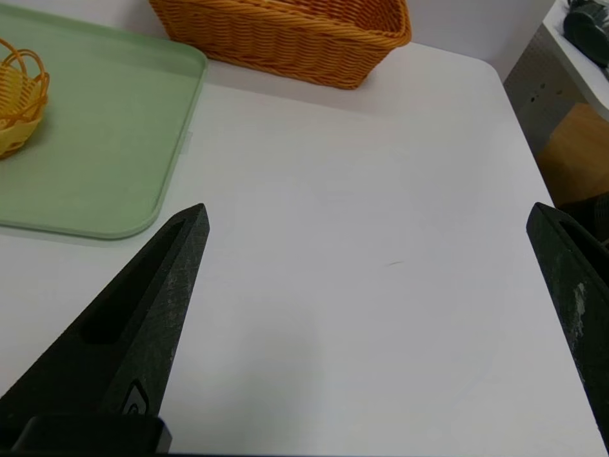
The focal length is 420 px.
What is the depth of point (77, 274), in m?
0.288
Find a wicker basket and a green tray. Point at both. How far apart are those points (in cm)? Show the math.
Wicker basket: pixel (314, 40), depth ~ 43.1 cm
Green tray: pixel (79, 186), depth ~ 32.9 cm
Offset in the image plane ~ 24.4 cm
Depth offset = 43.1 - 32.9 = 10.2 cm
Total distance = sqrt(offset in the image plane**2 + depth offset**2) = sqrt(24.4**2 + 10.2**2) = 26.4 cm
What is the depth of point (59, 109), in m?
0.373
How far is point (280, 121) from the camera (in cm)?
43.8
